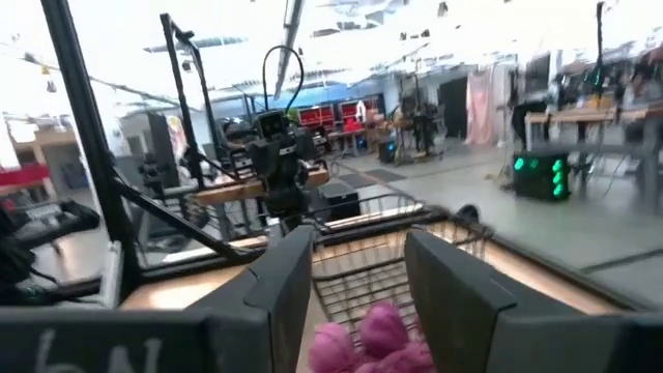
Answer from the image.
[INFO] pixel [132, 76] observed depth (feet): 13.8
[INFO] distance between pixel [281, 237] and pixel [525, 254] (feet): 1.7
[INFO] greater camera distance (pixel [525, 254], pixel [203, 252]): pixel [203, 252]
[INFO] closer one (pixel [503, 163], pixel [281, 237]): pixel [281, 237]
